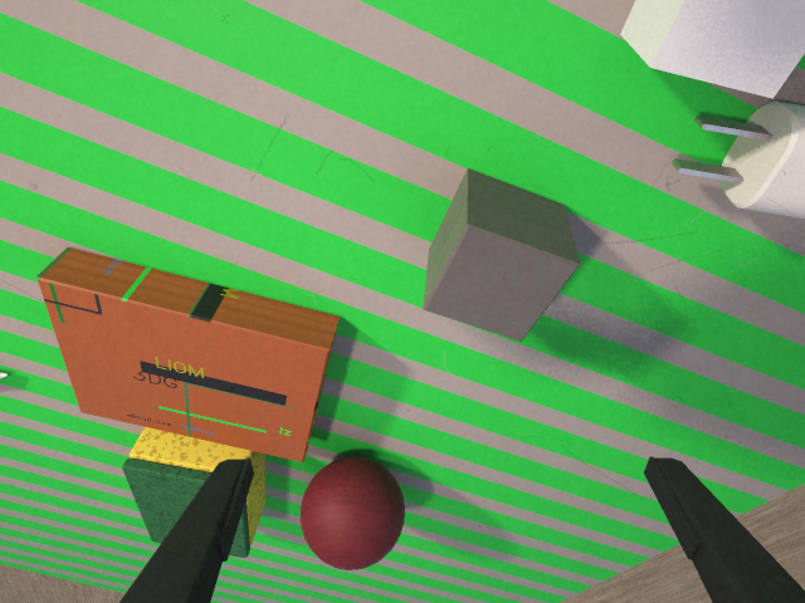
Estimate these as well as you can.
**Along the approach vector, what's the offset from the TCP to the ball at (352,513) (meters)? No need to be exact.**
0.08

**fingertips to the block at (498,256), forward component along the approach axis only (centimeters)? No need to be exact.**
6

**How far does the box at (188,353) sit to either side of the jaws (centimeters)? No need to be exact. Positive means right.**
-10

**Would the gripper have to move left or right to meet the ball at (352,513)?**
left

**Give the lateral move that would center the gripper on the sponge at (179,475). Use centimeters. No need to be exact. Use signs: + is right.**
-12

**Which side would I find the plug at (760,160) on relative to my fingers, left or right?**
right

